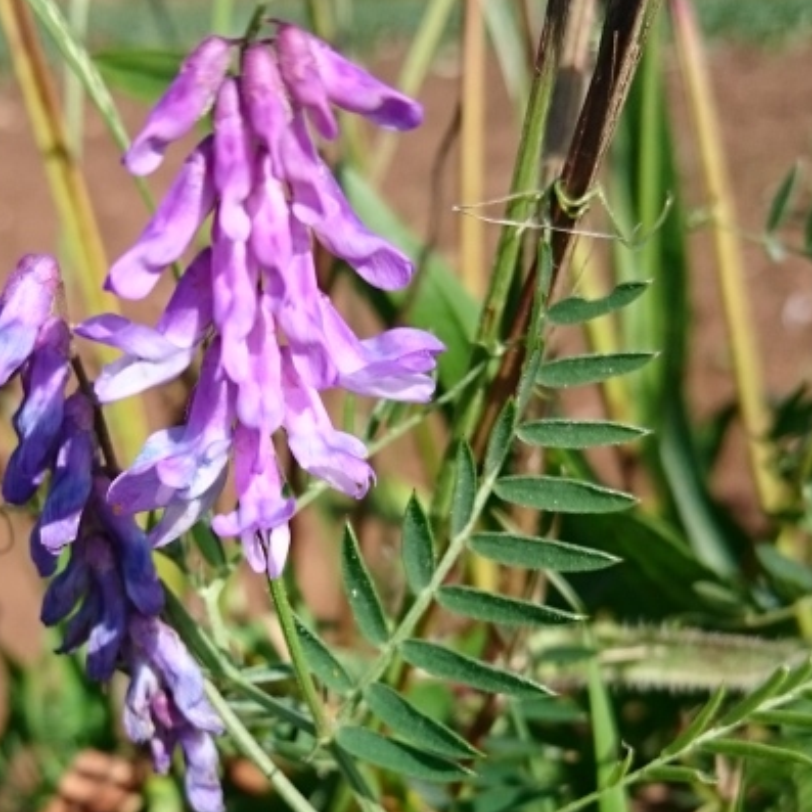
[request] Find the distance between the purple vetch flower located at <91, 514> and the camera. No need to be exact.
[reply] about 9 inches
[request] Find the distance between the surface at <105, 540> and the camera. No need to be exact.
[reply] about 9 inches
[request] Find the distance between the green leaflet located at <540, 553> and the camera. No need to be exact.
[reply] about 9 inches
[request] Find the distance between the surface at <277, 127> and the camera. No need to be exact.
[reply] about 8 inches
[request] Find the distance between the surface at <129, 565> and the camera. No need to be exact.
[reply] about 9 inches
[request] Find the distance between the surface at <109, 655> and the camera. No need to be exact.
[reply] about 9 inches
